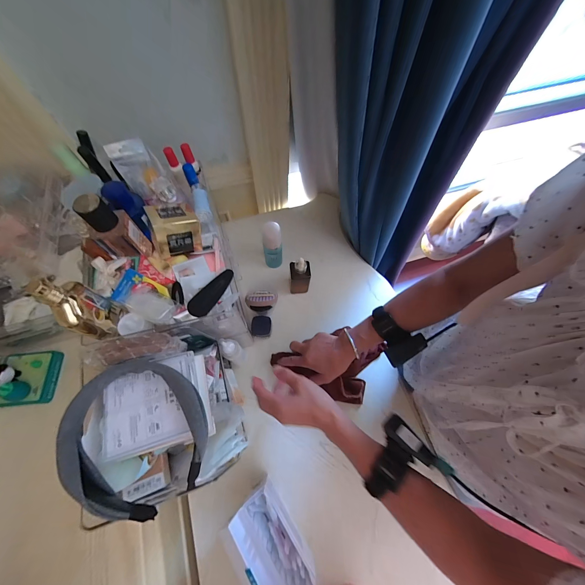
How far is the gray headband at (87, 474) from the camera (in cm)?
26.7
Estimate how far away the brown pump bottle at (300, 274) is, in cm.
59.2
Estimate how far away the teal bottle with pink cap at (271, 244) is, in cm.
60.3
